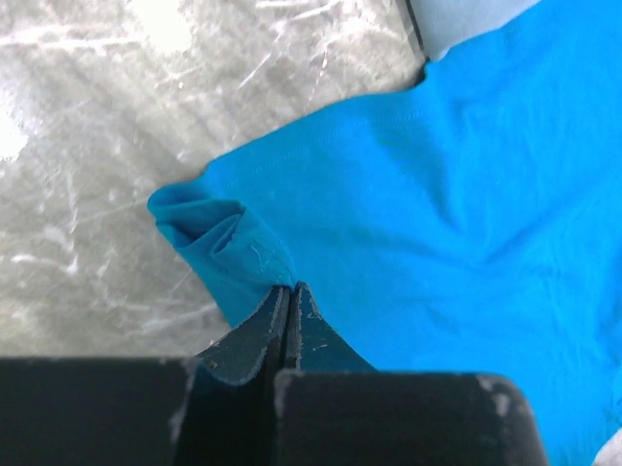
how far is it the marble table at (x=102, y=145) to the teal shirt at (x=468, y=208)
The estimated distance from the teal shirt at (x=468, y=208) to the marble table at (x=102, y=145) is 216 mm.
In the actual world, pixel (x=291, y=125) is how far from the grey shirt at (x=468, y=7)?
The real-world distance between pixel (x=291, y=125) and the grey shirt at (x=468, y=7) is approximately 96 mm.
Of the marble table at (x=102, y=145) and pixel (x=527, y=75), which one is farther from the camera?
Of the pair pixel (x=527, y=75) and the marble table at (x=102, y=145), the one farther out is pixel (x=527, y=75).
